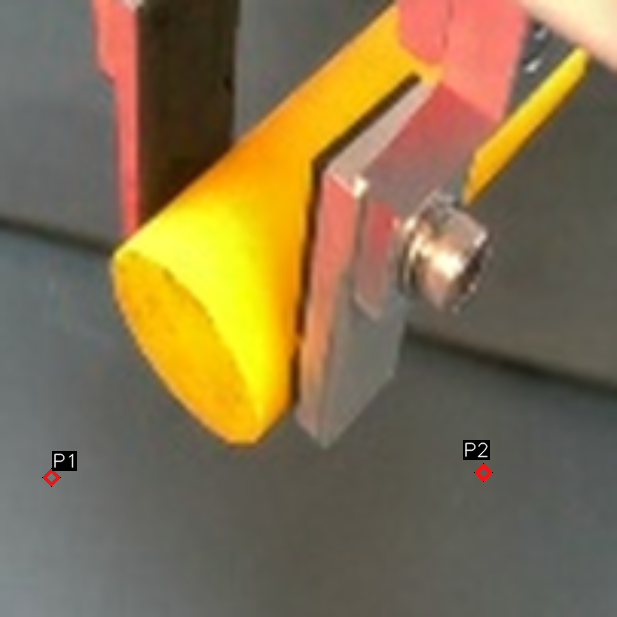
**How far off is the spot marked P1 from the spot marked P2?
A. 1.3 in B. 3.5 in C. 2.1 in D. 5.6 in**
D. 5.6 in

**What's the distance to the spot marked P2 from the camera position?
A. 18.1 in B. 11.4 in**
B. 11.4 in

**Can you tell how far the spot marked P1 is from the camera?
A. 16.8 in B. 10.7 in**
B. 10.7 in

